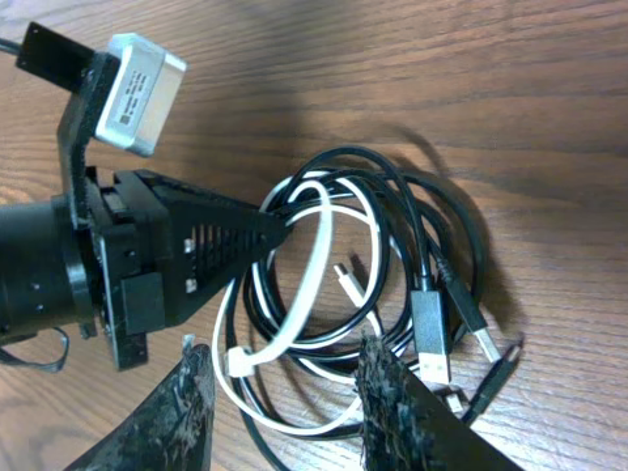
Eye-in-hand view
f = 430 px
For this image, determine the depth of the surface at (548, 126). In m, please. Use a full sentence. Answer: The surface at (548, 126) appears at a camera distance of 0.191 m.
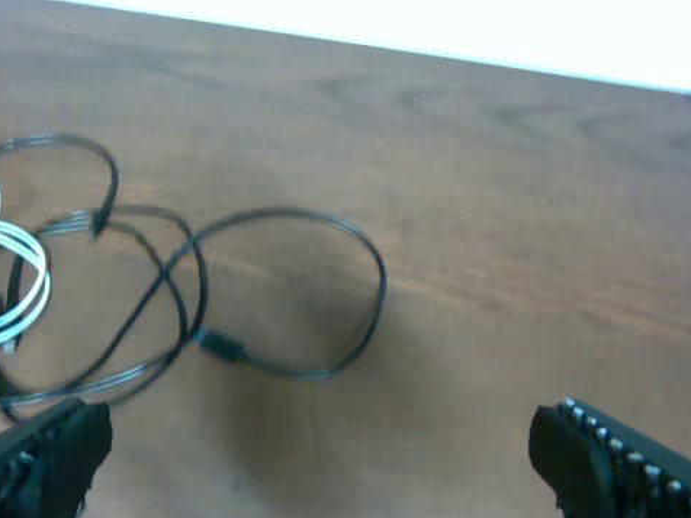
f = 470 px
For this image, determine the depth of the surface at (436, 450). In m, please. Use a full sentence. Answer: The surface at (436, 450) appears at a camera distance of 0.317 m.
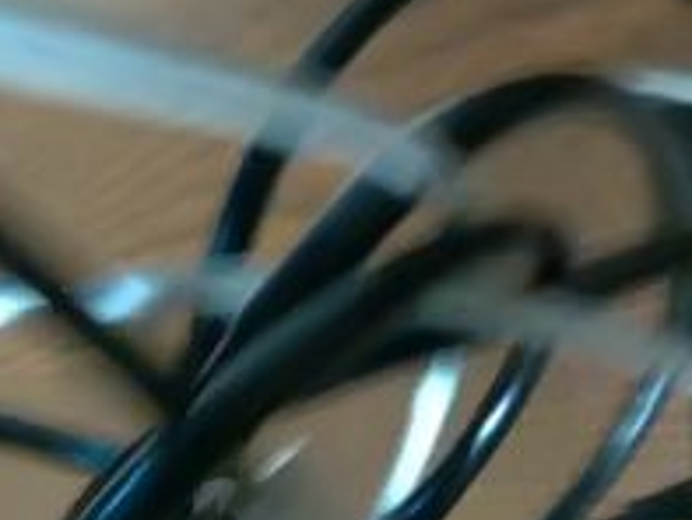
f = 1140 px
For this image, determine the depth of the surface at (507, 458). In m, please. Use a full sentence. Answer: The surface at (507, 458) appears at a camera distance of 0.324 m.
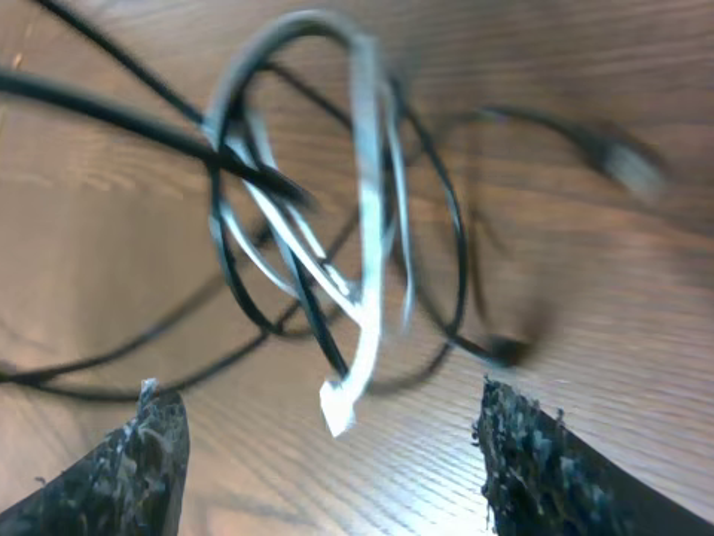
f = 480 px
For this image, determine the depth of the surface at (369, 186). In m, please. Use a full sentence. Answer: The surface at (369, 186) appears at a camera distance of 0.294 m.
